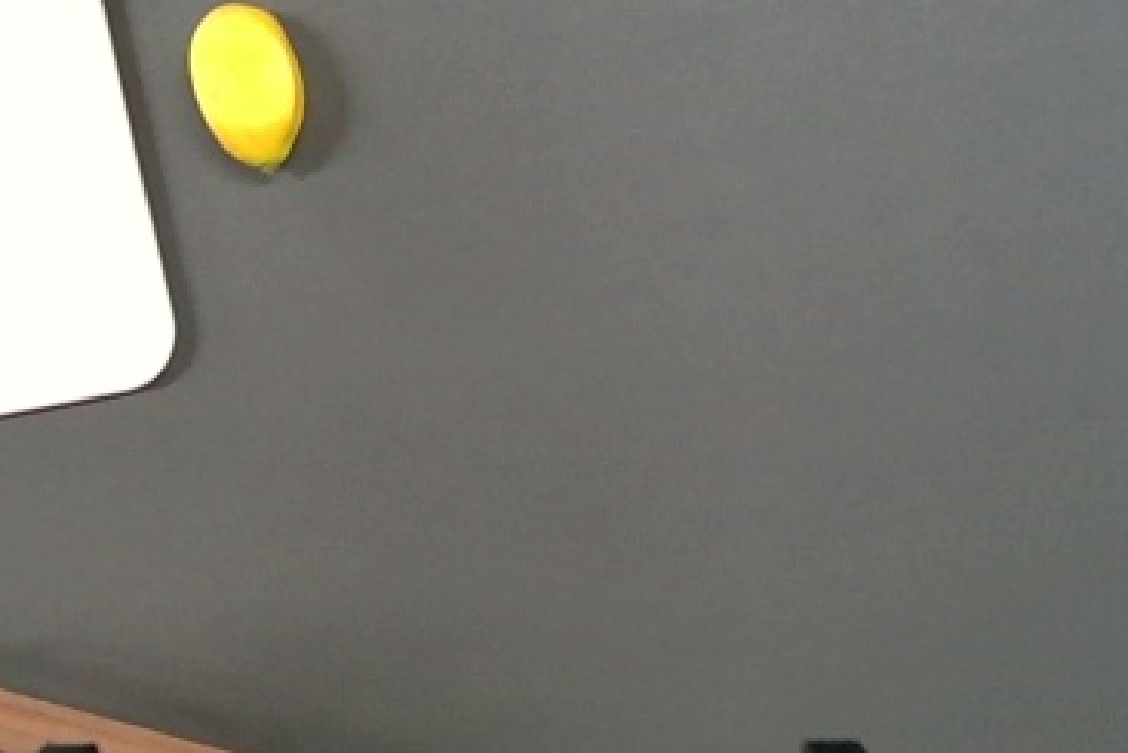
### Quick check: the yellow lemon wider than 1 inch? (Y/N)
Y

### longest dimension the yellow lemon
Give it in inches. Leave out the unit.
3.4

### What depth would a depth sensor at the camera report for the yellow lemon in inches? Leave out the unit.
23.8

